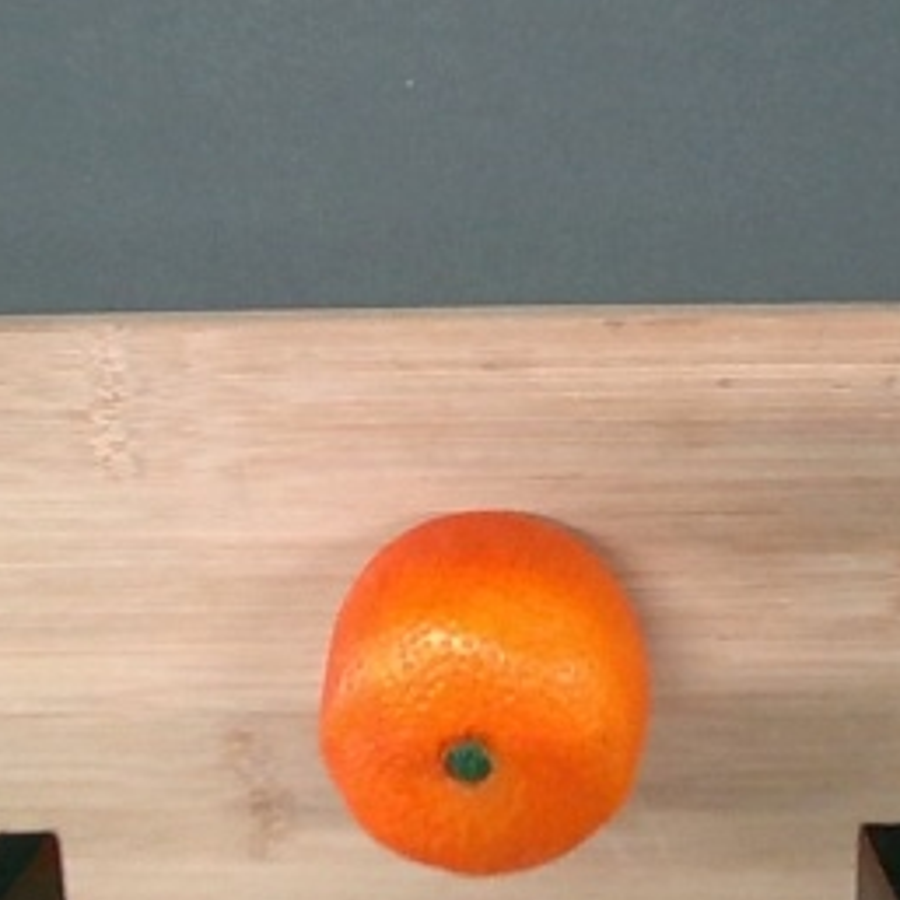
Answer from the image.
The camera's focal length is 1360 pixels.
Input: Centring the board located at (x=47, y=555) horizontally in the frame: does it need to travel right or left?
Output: Right
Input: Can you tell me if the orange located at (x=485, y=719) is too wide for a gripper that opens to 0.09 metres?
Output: No
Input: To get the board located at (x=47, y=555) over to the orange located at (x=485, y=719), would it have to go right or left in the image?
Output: Right
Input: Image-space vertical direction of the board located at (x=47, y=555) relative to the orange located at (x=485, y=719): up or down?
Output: Up
